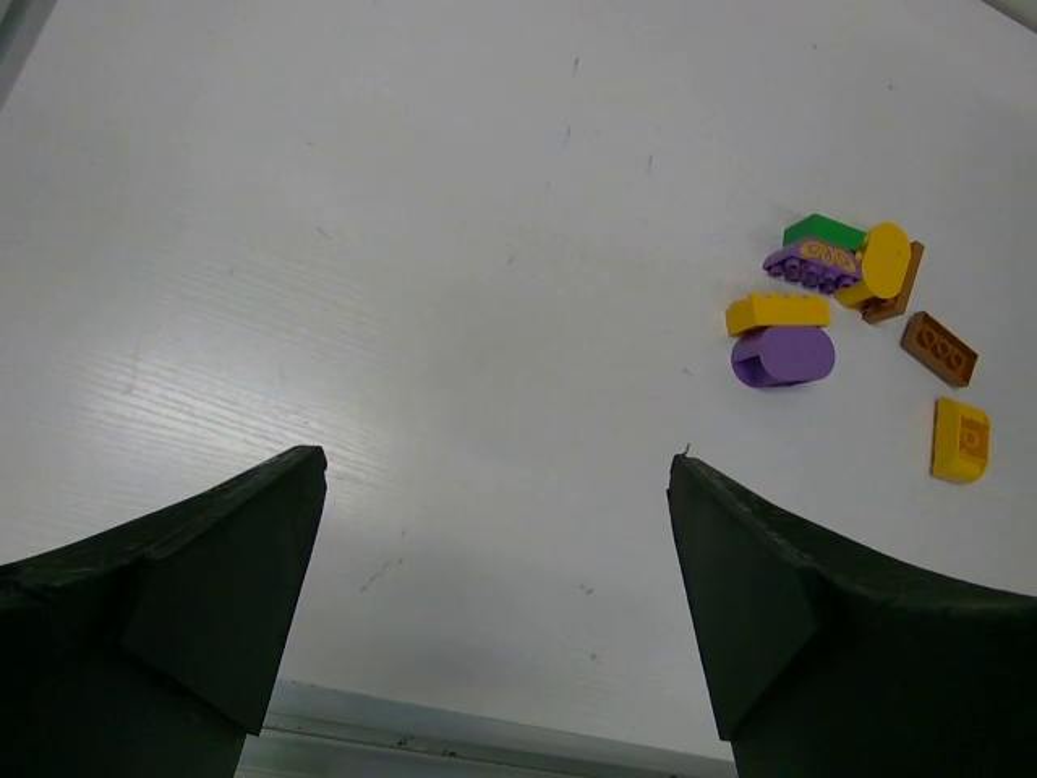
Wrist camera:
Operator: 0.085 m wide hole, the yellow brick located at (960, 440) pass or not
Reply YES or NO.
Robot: YES
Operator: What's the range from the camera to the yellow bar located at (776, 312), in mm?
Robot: Somewhere near 429 mm.
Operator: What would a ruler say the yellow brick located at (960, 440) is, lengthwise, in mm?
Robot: It measures roughly 59 mm.
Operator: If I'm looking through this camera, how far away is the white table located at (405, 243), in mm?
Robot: Looks like 389 mm.
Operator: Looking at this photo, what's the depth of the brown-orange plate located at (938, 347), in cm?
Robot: Approximately 50.2 cm.
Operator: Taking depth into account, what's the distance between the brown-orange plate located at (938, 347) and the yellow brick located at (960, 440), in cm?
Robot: Roughly 7.6 cm.
